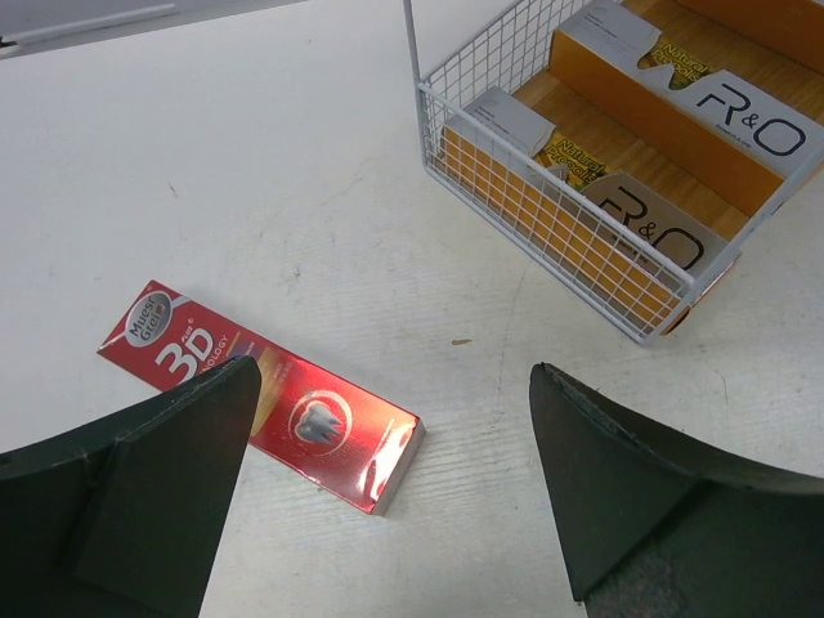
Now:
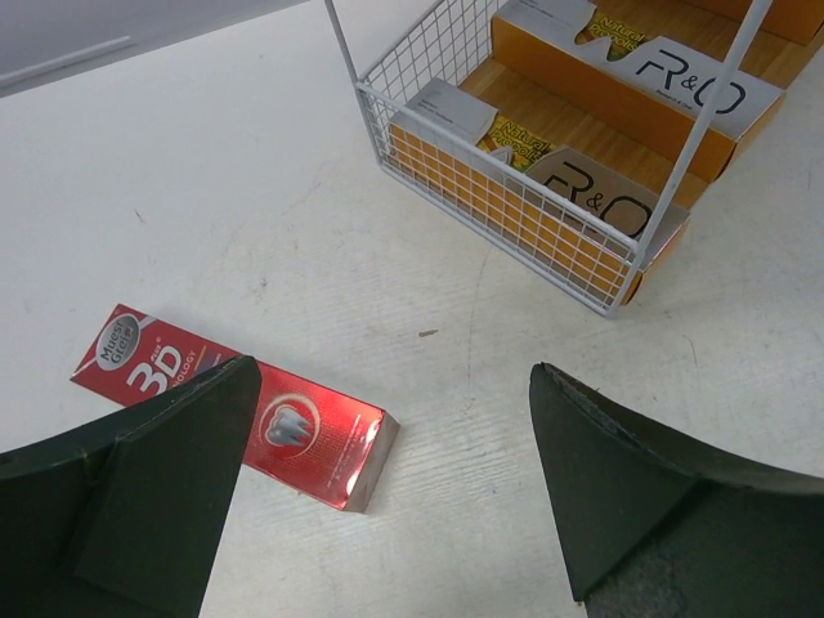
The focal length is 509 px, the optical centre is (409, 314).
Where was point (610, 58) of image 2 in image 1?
[672, 87]
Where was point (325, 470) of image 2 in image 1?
[353, 471]
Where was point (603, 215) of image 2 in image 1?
[655, 245]
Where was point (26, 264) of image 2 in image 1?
[53, 227]
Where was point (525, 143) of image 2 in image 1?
[581, 163]
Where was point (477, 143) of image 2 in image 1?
[533, 157]
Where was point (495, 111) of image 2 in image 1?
[552, 127]
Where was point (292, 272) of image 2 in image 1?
[327, 265]
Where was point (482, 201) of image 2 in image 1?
[529, 215]
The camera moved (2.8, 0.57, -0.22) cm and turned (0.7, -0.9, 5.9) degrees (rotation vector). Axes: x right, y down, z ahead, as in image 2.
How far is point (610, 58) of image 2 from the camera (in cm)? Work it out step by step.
Same point in image 1: (672, 87)
Lens distortion: small
With the camera's turn undone = (672, 87) rotated by (-0.7, 0.9, -5.9) degrees = (656, 66)
Parallax in x = 656 - 610 = 46 px
Pixels from centre = 656 - 409 = 247 px
Depth = (focal length * move right - pixels from centre * move ahead) / parallax = (509 * 2.8 - 247 * (-0.22)) / 46 = (1425.2 - (-54.34)) / 46 = 1479.54 / 46 = 32.2 cm
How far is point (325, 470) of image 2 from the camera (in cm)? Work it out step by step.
Same point in image 1: (353, 471)
Lens distortion: small
With the camera's turn undone = (353, 471) rotated by (-0.7, 0.9, -5.9) degrees = (378, 482)
Parallax in x = 378 - 325 = 53 px
Pixels from centre = 378 - 409 = -31 px
Depth = (focal length * move right - pixels from centre * move ahead) / parallax = (509 * 2.8 - (-31) * (-0.22)) / 53 = (1425.2 - 6.82) / 53 = 1418.38 / 53 = 26.8 cm
